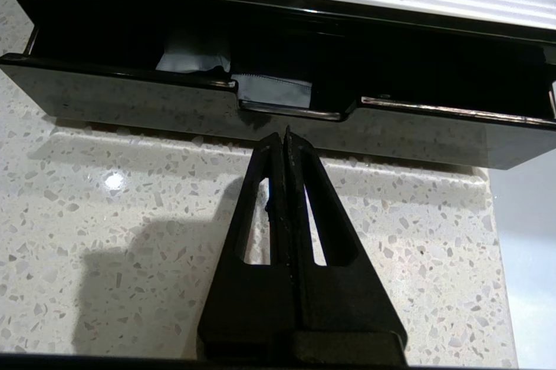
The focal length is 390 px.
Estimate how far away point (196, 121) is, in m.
0.162
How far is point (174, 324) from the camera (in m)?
0.157
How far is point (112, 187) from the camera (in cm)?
17.6
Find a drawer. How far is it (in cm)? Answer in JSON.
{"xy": [446, 93], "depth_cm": 16.7}
